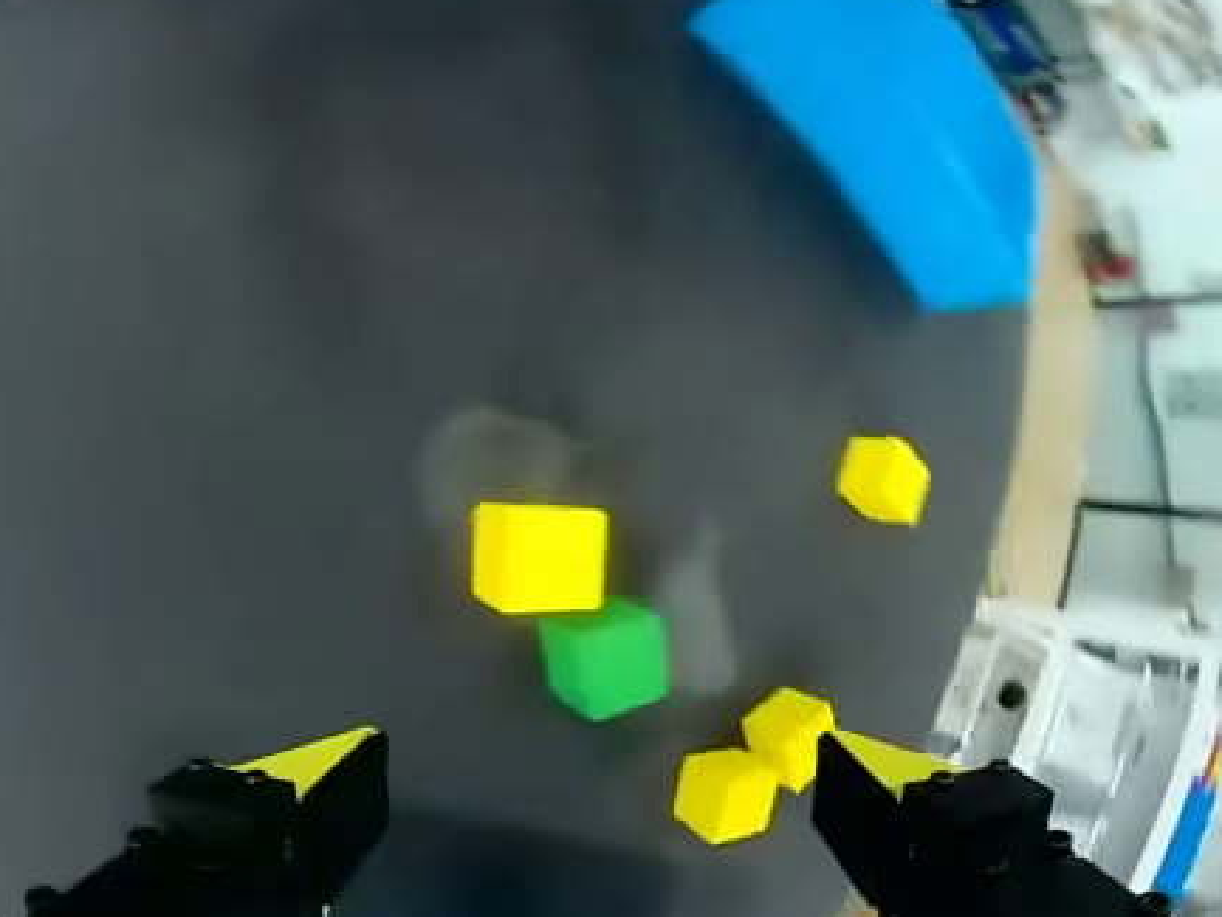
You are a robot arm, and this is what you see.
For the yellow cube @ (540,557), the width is 3.9 centimeters.
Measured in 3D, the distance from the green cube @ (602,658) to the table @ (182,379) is 14.8 centimeters.
